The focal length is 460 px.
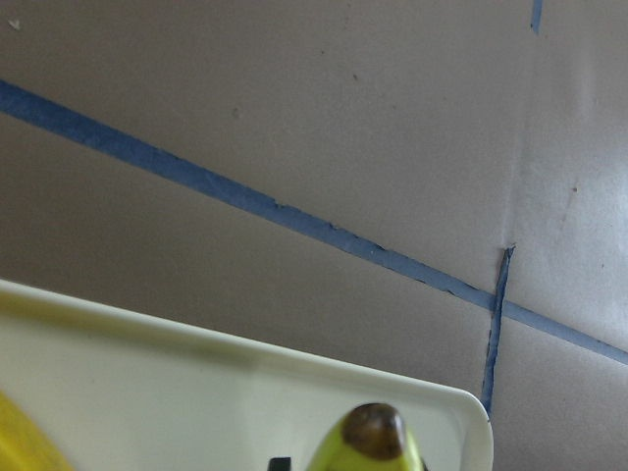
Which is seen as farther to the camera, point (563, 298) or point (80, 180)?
point (563, 298)

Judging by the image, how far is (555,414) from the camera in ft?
1.03

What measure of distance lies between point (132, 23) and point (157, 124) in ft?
0.12

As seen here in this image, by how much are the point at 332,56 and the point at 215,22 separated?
60mm

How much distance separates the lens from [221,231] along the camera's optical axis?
7.19 inches

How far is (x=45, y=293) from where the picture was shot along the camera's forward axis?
0.14 metres

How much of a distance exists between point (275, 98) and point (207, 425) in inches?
5.41

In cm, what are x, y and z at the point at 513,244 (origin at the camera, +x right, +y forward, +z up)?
(13.1, 29.8, -0.5)

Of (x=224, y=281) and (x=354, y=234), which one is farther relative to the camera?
(x=354, y=234)

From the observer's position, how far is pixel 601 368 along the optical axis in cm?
35.6

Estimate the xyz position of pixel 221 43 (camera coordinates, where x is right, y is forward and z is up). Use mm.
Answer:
(-38, 188, 80)

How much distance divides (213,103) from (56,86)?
0.184 ft

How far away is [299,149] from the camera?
207mm

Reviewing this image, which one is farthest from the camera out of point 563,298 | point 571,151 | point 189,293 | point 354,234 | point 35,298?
point 571,151

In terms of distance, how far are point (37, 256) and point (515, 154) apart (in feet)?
0.93

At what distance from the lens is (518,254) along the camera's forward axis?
30.0 cm

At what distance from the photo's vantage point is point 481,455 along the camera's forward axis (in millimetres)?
251

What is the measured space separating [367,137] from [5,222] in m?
0.16

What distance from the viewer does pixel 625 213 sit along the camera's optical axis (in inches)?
15.72

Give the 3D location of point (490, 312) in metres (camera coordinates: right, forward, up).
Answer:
(0.108, 0.279, -0.046)

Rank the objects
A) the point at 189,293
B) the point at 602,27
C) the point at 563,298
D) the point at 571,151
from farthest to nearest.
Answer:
1. the point at 602,27
2. the point at 571,151
3. the point at 563,298
4. the point at 189,293

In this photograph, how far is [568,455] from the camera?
1.048 ft
